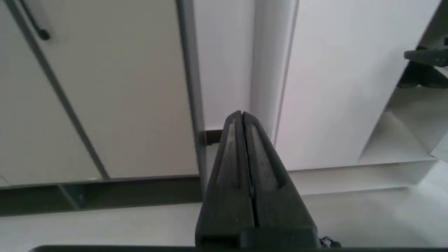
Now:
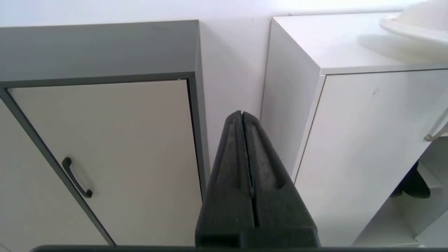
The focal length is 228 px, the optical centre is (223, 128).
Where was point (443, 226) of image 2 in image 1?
out of view
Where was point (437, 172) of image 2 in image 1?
out of view
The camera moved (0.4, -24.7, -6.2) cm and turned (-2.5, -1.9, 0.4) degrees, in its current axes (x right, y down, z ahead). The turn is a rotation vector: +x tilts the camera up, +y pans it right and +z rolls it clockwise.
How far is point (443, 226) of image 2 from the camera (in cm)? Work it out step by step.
Same point in image 1: out of view, so can't triangulate
Estimated depth ≈ 47.4 cm
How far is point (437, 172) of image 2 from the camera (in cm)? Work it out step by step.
Same point in image 1: out of view, so can't triangulate
Estimated depth ≈ 48.2 cm
